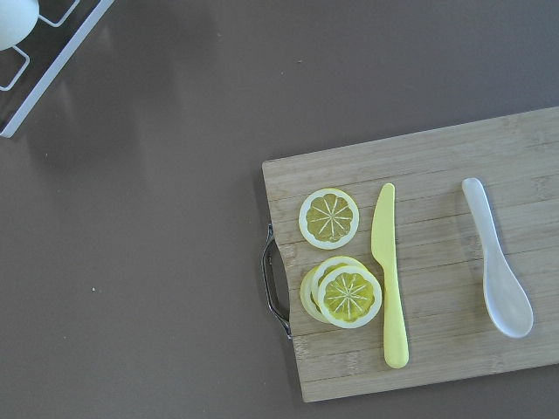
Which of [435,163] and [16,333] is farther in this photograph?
[16,333]

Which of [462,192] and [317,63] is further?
[317,63]

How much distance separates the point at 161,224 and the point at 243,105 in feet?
0.494

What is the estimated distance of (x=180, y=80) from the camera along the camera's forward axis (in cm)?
42.9

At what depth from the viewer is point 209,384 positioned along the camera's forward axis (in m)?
0.409

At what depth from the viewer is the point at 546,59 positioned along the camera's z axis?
0.404m

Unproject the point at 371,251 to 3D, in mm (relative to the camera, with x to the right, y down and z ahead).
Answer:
(88, 38, 390)

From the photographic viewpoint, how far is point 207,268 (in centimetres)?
41.5

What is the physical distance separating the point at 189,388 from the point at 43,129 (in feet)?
1.029

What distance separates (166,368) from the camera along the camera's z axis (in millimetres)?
413

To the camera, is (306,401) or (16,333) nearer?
(306,401)

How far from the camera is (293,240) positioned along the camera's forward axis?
1.298 ft

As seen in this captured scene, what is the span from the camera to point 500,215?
0.386 meters

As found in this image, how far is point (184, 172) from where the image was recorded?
1.386ft

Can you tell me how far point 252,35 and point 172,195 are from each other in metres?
0.187

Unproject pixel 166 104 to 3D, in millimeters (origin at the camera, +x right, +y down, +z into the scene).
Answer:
(-120, -113, 428)

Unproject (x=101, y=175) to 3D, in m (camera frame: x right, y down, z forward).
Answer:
(-0.188, -0.038, 0.428)

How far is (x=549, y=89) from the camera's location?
1.320 ft

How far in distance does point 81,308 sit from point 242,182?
21.2 centimetres

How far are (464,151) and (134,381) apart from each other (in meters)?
0.401

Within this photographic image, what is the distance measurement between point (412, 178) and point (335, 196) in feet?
0.251
